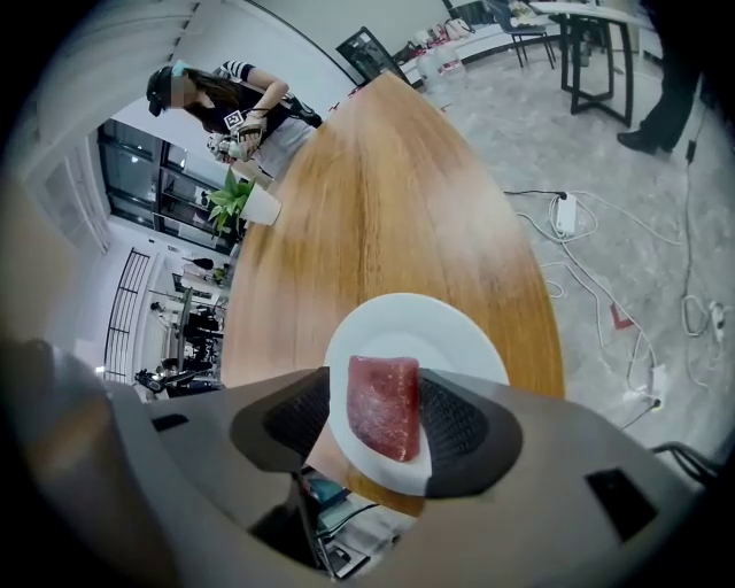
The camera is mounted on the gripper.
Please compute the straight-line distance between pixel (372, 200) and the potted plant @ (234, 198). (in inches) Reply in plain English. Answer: They're about 16.5in apart.
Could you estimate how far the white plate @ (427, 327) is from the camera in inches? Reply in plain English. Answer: The camera is 4.5in from the white plate @ (427, 327).
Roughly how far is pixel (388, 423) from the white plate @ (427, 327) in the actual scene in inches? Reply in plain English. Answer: Just about 2.7in.
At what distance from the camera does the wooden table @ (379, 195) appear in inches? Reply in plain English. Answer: Depth: 7.6in.
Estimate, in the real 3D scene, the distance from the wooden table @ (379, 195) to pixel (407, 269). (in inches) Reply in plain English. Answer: roughly 4.2in
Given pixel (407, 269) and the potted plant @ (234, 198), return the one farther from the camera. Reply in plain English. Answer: The farther one is the potted plant @ (234, 198).
